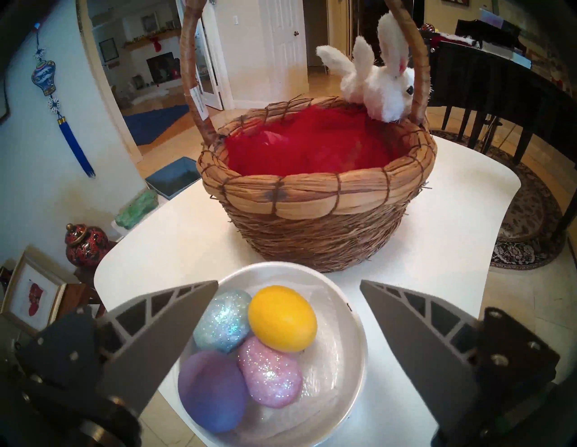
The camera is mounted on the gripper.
width (the yellow egg near <282, 318>) (metres): 0.048
depth to the purple egg near <210, 395> (metres): 0.110
